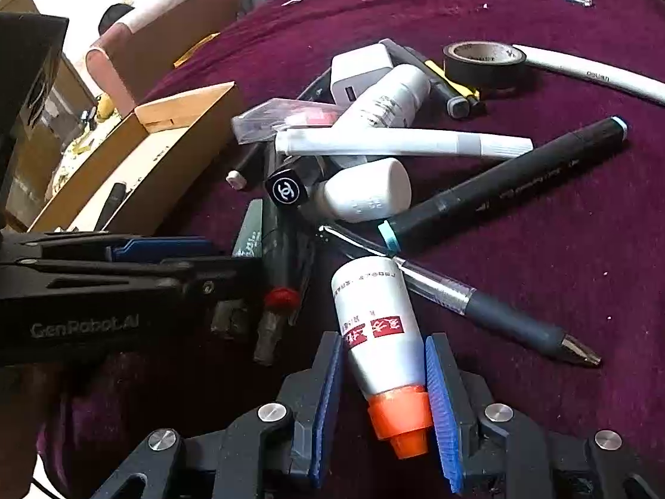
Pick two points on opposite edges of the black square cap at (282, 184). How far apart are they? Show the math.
Actual span ≈ 1.8 cm
Opposite edges: (275, 172), (295, 204)
Span in pixels = sqrt((295 - 275)^2 + (204 - 172)^2) = 38 px
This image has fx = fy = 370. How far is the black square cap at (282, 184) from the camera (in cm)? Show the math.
Depth = focal length * actual span / span in pixels = 370 * 1.8 / 38 = 17.5 cm
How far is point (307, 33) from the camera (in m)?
0.409
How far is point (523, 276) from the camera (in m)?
0.143
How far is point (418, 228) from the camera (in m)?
0.158
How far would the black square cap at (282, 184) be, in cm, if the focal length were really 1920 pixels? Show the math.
Depth = focal length * actual span / span in pixels = 1920 * 1.8 / 38 = 90.9 cm
